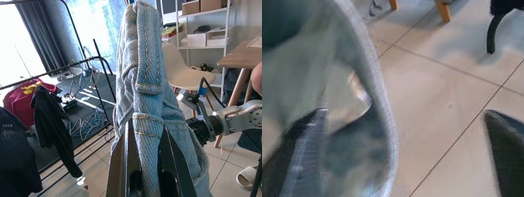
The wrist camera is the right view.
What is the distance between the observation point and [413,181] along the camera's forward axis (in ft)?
3.16

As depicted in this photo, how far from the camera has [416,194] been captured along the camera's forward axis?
3.075 feet

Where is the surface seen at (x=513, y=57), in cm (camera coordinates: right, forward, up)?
(42.0, 114.9, 14.5)

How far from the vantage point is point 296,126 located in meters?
0.10

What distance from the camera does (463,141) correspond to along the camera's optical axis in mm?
995

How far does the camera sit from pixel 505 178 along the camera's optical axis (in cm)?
9.7

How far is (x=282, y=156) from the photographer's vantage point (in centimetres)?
8.5

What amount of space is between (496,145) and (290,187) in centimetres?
6.4

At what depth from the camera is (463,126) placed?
102.6 cm

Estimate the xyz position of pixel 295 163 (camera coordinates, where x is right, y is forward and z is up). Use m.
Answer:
(-0.024, 0.082, -0.016)

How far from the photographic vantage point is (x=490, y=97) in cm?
106.7

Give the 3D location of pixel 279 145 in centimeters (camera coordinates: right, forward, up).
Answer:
(-3.2, 9.1, -1.3)

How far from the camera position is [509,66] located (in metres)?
1.13
